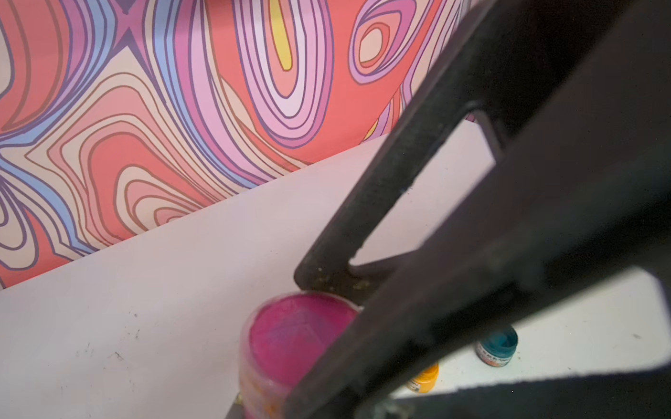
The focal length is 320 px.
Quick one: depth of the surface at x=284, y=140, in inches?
The depth is 24.7in.
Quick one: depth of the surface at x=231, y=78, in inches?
The depth is 20.4in.
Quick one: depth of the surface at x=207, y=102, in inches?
The depth is 20.0in.
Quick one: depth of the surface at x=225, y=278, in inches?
The depth is 16.9in.
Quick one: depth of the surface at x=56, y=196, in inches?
The depth is 16.6in.
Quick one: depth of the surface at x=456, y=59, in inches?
The depth is 3.2in.
